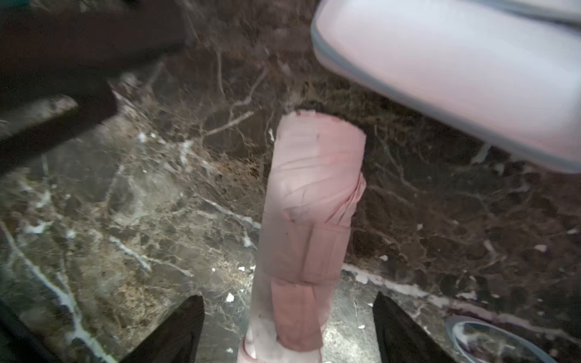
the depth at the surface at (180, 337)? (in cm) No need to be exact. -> 7
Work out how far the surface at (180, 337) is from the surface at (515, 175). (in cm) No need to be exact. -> 20
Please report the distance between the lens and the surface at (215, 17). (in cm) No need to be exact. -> 17
